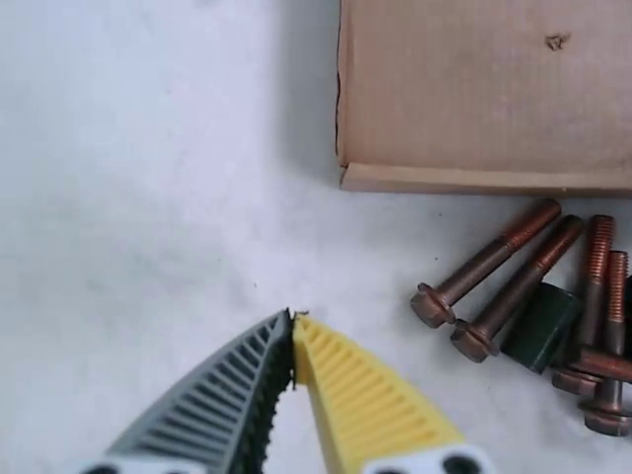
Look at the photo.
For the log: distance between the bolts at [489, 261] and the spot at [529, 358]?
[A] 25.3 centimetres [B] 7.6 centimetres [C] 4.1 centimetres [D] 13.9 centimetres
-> C
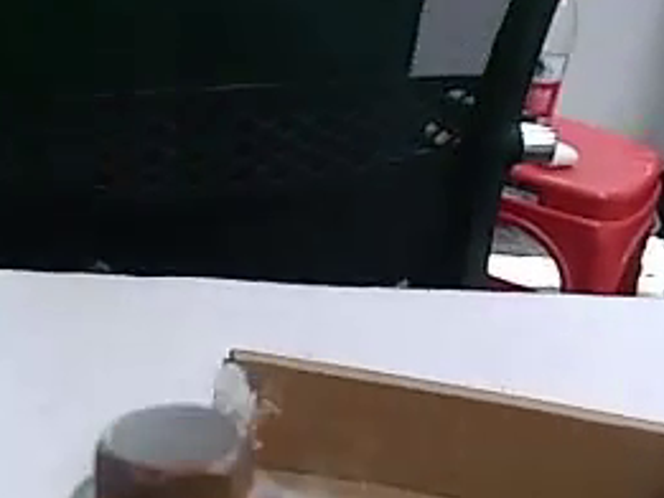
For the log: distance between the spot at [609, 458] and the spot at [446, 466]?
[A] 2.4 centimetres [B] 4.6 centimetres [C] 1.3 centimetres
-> B
